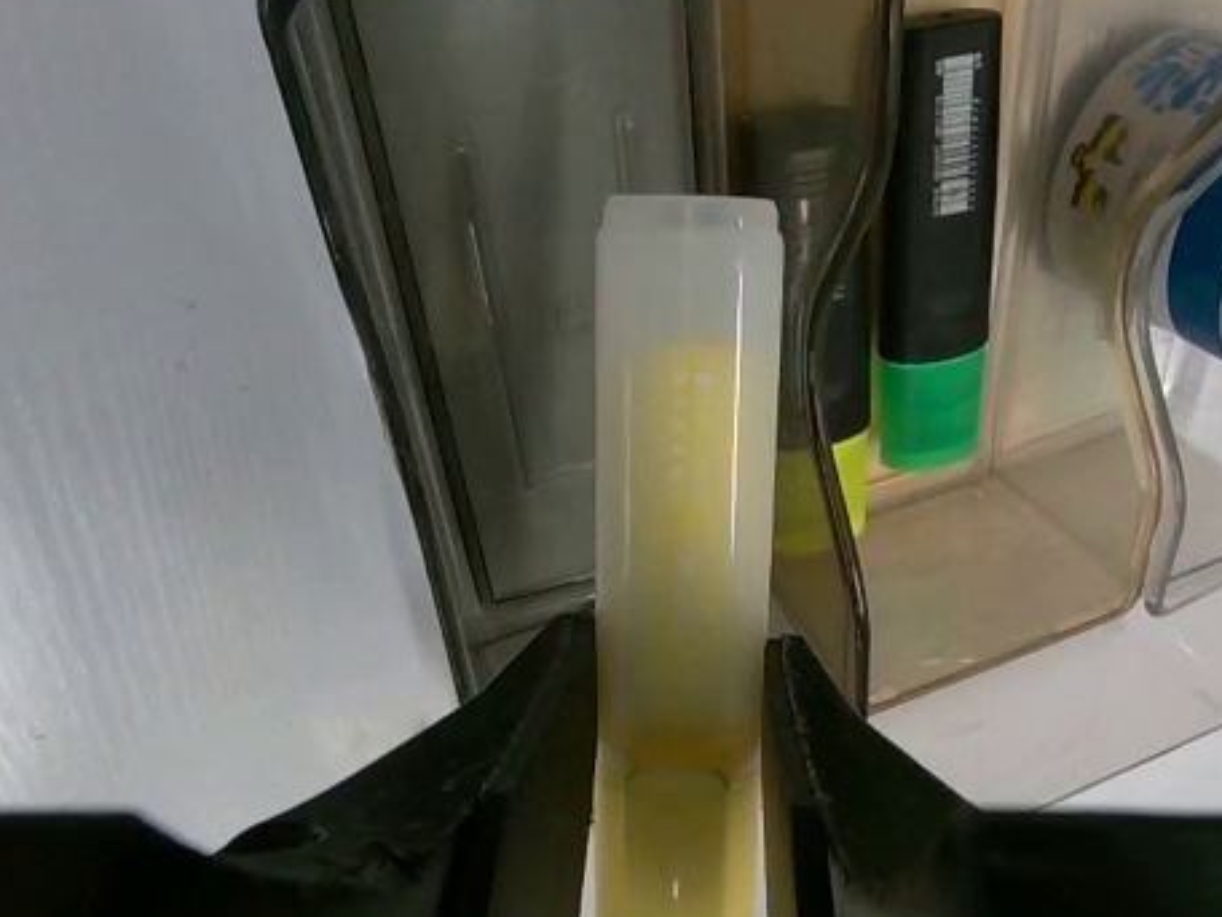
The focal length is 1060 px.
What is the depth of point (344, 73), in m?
0.176
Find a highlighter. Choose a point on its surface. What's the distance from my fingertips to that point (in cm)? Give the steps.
Where the fingertips would meet: at (678, 650), depth ≈ 14.9 cm
Highlighter: at (939, 207), depth ≈ 22.4 cm
Forward = object depth - fingertip depth = 22.4 - 14.9 = 7.5 cm
Right of the fingertips ≈ 5.3 cm
Down from the fingertips ≈ -8.6 cm
Straight-line distance = √(forward² + right² + down²) = √(7.5² + 5.3² + (-8.6)²) = 12.6 cm
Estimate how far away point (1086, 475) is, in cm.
28.7
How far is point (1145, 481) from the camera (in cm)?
23.5
